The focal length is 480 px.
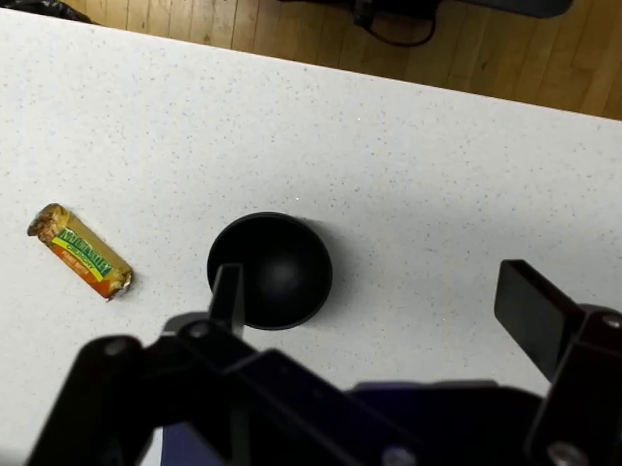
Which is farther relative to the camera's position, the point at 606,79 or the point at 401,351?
the point at 606,79

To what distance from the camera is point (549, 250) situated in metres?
0.496

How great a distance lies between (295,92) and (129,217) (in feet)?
0.724

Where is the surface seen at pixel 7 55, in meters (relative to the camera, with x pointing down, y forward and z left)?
(-0.178, 0.456, 0.303)

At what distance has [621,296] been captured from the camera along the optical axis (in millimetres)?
508

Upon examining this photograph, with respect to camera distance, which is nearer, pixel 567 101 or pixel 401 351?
pixel 401 351

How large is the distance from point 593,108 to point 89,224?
1.247 m

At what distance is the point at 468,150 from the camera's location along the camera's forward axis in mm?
470

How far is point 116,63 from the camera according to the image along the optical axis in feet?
1.495

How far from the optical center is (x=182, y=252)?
511mm

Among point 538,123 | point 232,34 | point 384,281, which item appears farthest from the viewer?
point 232,34

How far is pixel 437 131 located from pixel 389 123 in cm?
4.6

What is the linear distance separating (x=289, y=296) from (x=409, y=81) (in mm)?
902

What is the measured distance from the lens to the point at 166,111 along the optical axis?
468mm

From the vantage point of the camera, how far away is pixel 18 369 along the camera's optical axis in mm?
565

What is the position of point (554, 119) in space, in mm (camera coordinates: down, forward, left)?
(-106, 459, -225)

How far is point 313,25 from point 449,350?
3.116 ft

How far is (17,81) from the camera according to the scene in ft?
1.522

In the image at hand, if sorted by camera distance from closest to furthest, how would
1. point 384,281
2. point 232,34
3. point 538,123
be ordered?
1. point 538,123
2. point 384,281
3. point 232,34

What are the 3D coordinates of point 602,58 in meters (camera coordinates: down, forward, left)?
(-0.428, 1.216, -0.712)

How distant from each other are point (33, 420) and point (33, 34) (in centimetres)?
46.4

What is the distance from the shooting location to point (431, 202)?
0.486 metres

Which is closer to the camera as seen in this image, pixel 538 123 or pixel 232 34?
pixel 538 123
